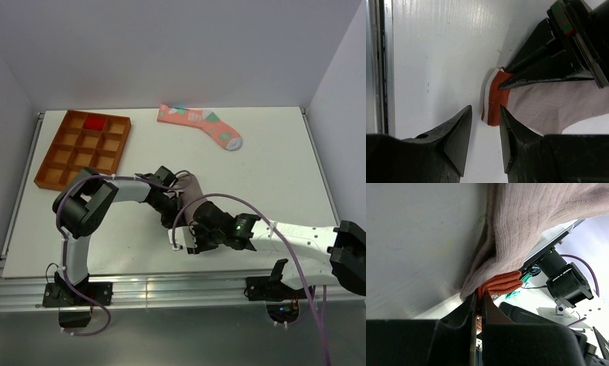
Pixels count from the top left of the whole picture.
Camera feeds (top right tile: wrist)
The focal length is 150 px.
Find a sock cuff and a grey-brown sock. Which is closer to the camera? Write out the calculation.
Sock cuff: at (493, 110), depth ≈ 18.3 cm
Grey-brown sock: at (548, 106), depth ≈ 22.5 cm
Depths: 18.3 < 22.5
Closer: sock cuff
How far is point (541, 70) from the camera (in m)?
0.134
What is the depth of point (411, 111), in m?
0.168
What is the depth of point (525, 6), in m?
0.170
